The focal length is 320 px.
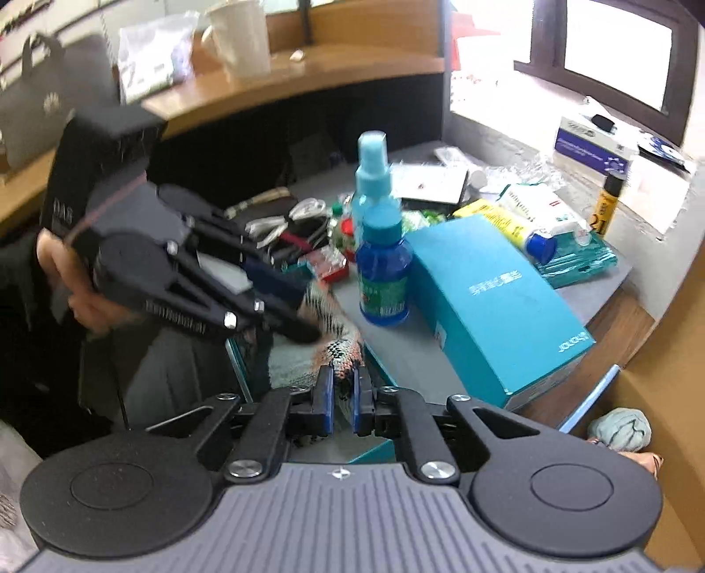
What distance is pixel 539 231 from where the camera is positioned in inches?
10.19

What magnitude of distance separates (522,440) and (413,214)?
1.104ft

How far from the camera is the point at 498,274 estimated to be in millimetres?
232

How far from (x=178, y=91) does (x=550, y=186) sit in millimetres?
689

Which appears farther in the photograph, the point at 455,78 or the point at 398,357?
the point at 455,78

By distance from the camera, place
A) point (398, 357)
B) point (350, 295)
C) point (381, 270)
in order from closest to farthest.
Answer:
point (381, 270), point (398, 357), point (350, 295)

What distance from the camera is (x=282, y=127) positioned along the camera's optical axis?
40.6 cm

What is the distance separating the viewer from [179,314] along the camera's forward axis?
147 millimetres

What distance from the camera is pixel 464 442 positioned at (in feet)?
0.24

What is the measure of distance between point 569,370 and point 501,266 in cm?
10.0

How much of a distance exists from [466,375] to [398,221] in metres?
0.12

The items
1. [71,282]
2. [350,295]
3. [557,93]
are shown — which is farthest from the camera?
[557,93]

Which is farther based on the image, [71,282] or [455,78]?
[455,78]

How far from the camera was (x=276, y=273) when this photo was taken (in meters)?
0.23

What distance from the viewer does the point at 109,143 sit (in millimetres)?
116

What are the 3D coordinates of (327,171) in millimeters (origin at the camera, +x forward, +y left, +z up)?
(484, 23, 192)

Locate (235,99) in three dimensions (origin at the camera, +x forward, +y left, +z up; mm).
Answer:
(347, 136, 248)

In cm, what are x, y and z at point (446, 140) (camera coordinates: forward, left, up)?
(53.7, -19.1, 28.5)

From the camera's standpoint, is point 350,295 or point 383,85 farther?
point 383,85

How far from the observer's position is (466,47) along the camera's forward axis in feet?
1.42

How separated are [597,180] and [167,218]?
50.8 centimetres

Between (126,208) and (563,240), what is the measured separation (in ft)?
1.31

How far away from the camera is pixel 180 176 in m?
0.39
